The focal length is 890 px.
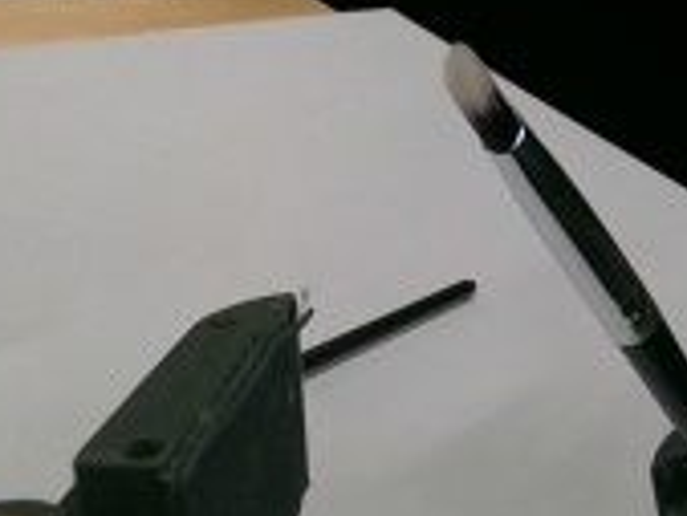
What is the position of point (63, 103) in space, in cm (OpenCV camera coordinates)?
(-12.1, -6.7, 41.6)

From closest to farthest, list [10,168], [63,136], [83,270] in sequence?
[83,270] → [10,168] → [63,136]

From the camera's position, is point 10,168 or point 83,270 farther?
point 10,168

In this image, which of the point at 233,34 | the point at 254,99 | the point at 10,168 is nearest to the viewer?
the point at 10,168

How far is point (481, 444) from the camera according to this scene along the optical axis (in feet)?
0.95

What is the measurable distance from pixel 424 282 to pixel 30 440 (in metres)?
0.16

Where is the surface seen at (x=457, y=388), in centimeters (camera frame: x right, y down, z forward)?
(4.1, 4.7, 31.3)

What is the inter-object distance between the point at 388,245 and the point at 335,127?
101 millimetres

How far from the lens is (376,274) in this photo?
14.15 inches

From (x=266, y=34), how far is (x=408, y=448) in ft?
1.05

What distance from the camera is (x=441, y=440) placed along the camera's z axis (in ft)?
0.95

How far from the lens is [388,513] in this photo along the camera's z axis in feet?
0.85

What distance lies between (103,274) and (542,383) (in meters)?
0.16

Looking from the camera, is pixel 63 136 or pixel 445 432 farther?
pixel 63 136

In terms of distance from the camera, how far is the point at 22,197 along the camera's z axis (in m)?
0.35

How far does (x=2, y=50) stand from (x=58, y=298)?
181mm

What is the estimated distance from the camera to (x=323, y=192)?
1.324 ft

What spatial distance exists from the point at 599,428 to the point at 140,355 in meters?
0.16

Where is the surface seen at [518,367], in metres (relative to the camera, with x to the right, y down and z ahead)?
(0.067, 0.042, 0.329)

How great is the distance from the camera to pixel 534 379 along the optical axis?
1.065ft

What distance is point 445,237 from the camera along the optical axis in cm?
39.4

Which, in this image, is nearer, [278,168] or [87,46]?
[278,168]

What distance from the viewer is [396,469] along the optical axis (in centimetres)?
27.5
